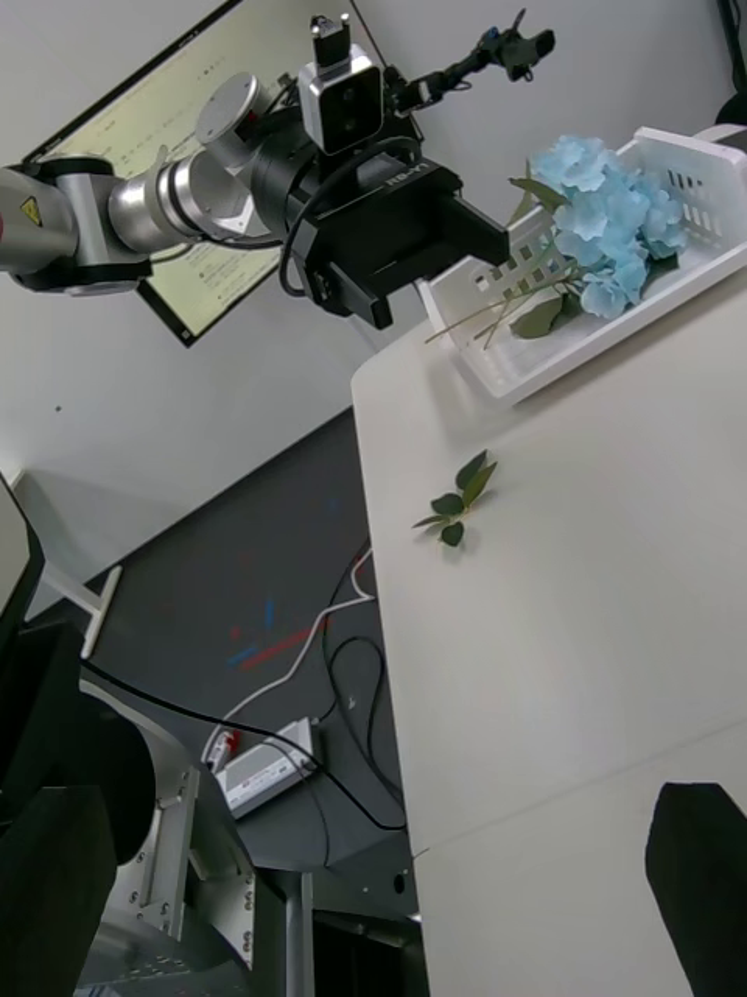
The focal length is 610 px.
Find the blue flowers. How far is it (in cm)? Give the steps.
Position in the image: (610, 217)
Opposite edges: (566, 137), (646, 285)
Span in pixels = √((646 - 566)² + (285 - 137)²) = 168 px
Physical span ≈ 20.5 cm
Distance from the camera = focal length · physical span / span in pixels = 610 · 20.5 / 168 = 74.4 cm
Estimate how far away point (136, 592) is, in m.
3.031
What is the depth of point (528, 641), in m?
0.540
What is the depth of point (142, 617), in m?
2.800
